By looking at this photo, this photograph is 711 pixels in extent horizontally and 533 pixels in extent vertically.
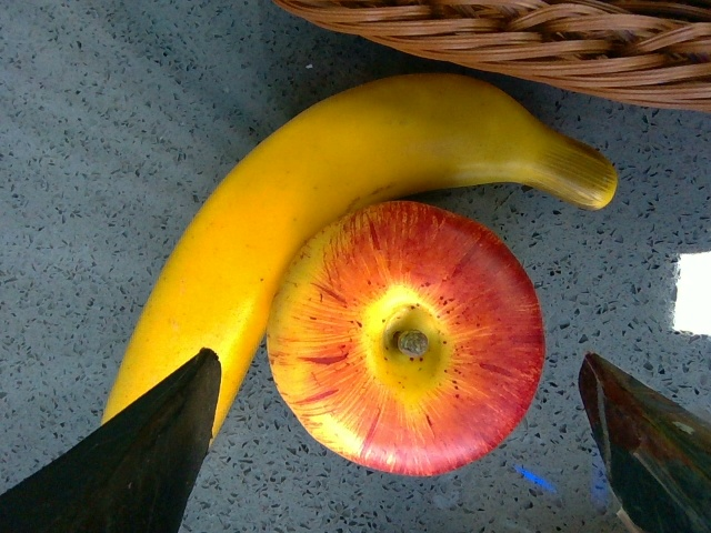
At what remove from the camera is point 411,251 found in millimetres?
102

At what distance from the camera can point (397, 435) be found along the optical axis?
10.0 centimetres

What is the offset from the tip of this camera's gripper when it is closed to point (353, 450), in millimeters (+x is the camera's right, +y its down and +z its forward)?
(-9, 19, 0)

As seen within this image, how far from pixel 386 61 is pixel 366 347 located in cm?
12.4

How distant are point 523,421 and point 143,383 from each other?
124 millimetres

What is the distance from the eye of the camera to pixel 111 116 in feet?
0.624

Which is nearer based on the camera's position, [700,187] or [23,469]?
[700,187]

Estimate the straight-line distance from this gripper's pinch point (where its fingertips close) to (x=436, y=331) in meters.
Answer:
0.013

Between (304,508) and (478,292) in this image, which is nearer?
(478,292)

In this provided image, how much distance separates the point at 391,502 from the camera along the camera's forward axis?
0.509ft

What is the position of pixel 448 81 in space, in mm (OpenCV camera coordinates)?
(29, -59, 136)

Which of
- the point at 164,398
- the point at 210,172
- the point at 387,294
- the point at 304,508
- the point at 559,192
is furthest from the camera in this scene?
the point at 210,172

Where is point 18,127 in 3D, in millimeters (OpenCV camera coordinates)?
(-152, -66, 198)

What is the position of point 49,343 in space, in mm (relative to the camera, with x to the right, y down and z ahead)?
(-129, 30, 185)

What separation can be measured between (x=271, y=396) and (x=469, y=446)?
0.088 metres

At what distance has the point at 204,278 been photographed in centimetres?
13.0

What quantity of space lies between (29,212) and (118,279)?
2.18 inches

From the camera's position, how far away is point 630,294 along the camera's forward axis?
0.151 m

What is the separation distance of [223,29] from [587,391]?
7.51 inches

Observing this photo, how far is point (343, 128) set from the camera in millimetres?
132

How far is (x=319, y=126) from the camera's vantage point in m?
0.133

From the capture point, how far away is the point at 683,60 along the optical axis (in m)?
0.094

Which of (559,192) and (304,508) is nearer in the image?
(559,192)

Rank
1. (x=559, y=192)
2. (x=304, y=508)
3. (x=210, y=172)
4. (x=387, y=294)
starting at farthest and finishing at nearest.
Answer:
1. (x=210, y=172)
2. (x=304, y=508)
3. (x=559, y=192)
4. (x=387, y=294)

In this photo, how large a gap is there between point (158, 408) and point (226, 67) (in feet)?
0.508

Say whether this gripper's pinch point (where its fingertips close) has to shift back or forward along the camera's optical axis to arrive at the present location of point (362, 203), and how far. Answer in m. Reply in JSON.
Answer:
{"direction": "forward", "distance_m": 0.035}

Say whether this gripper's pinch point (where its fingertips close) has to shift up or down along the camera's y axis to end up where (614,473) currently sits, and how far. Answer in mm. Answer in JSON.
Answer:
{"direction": "down", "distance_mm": 19}
